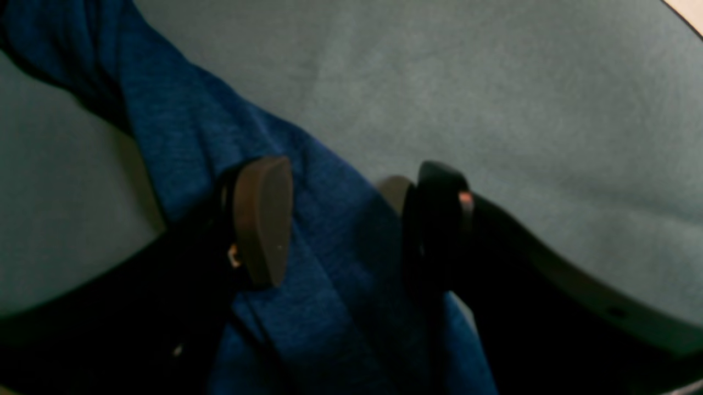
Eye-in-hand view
The range from the camera to point column 419, row 140 is 0.11 m.
In this image, the depth of point column 192, row 125 is roughly 0.10 m.
The distance separating point column 236, row 300 and point column 332, row 186 is roughly 0.05 m.
A straight line from point column 192, row 125 to point column 419, row 140 would be 0.08 m long.
